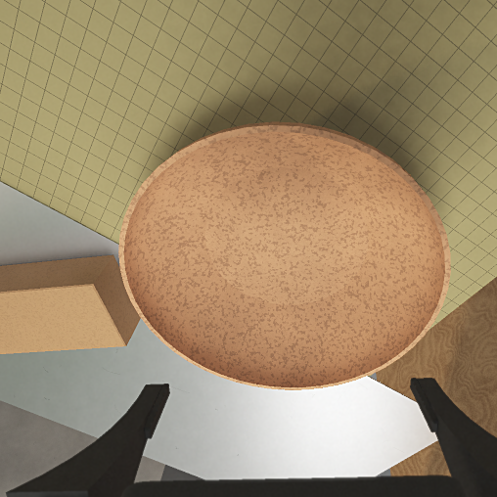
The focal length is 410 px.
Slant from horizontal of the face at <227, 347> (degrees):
58°
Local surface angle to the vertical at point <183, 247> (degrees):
52°
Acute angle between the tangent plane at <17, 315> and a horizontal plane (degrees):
0°
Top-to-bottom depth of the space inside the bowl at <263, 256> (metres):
0.04 metres
